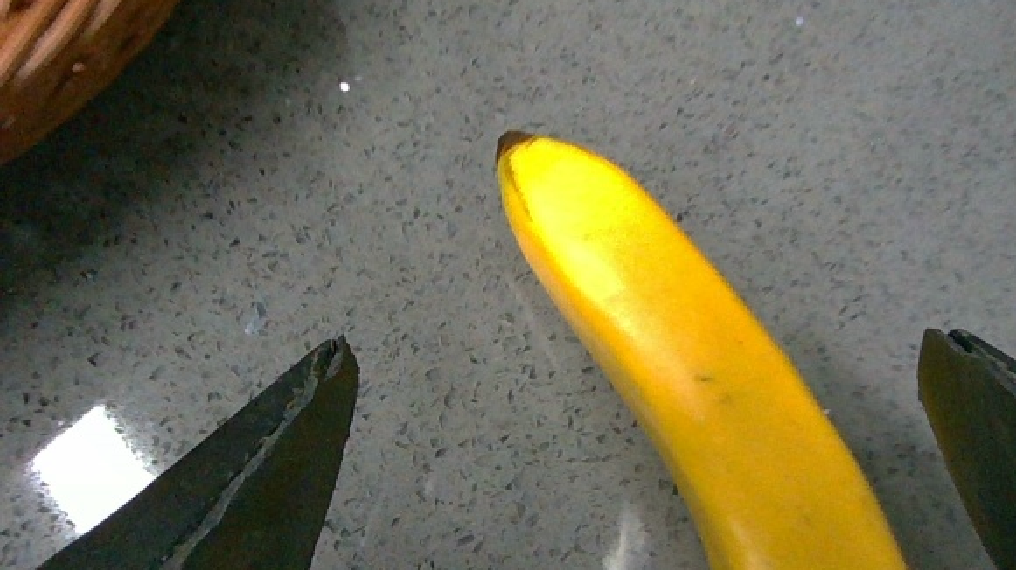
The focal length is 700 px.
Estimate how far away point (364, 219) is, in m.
0.187
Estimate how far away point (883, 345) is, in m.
0.193
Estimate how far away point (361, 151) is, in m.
0.195
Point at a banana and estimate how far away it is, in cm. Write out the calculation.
Position in the image: (681, 364)
Edges: (636, 413), (770, 337)
Apparent span = √((770 - 636)² + (413 - 337)²) = 154 px
Real span ≈ 3.3 cm
Depth = focal length × real span / apparent span = 700 × 3.3 / 154 = 15.0 cm
